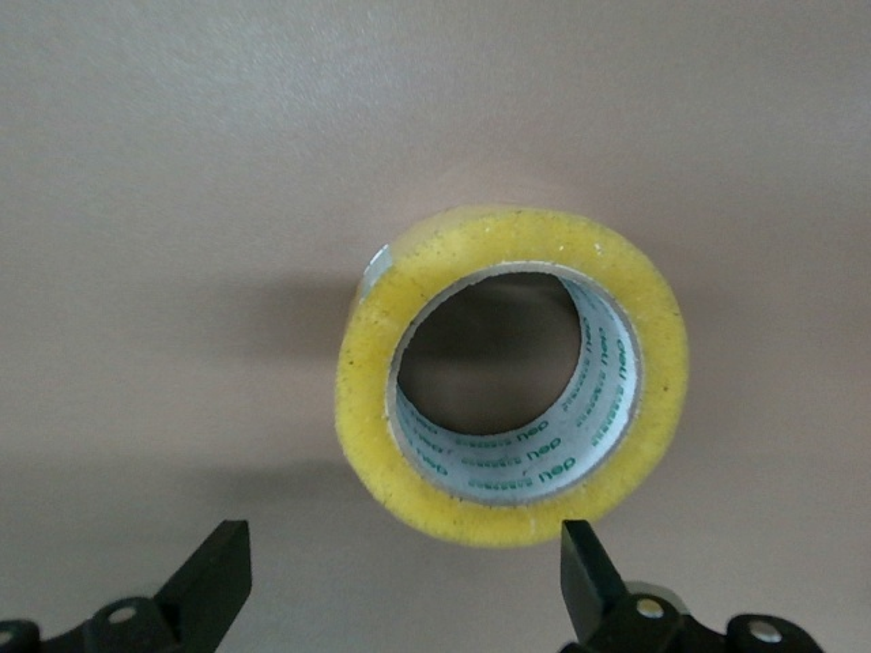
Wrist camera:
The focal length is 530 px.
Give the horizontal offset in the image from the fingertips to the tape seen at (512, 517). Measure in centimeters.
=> 3.2 right
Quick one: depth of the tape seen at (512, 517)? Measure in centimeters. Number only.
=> 15.9
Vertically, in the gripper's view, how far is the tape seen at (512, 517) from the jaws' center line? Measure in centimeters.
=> 0.7 up
